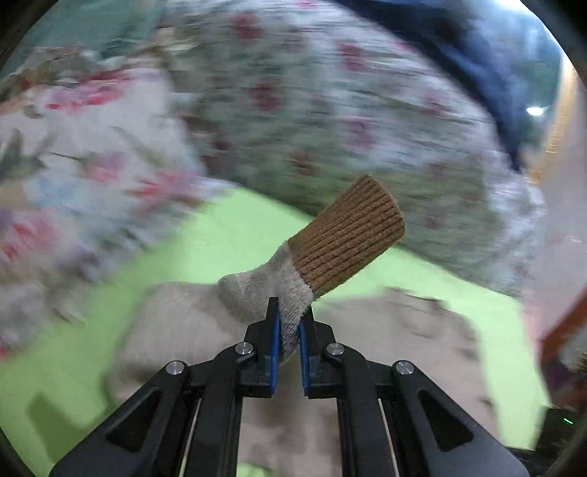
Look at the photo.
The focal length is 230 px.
Operator: Which is the more faraway one, the point at (x=472, y=312) or the point at (x=120, y=143)?
A) the point at (x=472, y=312)
B) the point at (x=120, y=143)
Robot: A) the point at (x=472, y=312)
Operator: Which one is closer up, the point at (x=282, y=53) or the point at (x=234, y=375)?
A) the point at (x=234, y=375)
B) the point at (x=282, y=53)
Robot: A) the point at (x=234, y=375)
Operator: Let me know the depth of the point at (x=150, y=221).
A) 39.1 centimeters
B) 21.5 centimeters
Robot: B) 21.5 centimeters
Operator: Does the point at (x=322, y=109) sit beyond the 10 centimeters mark from the camera?
A) No
B) Yes
Robot: B) Yes
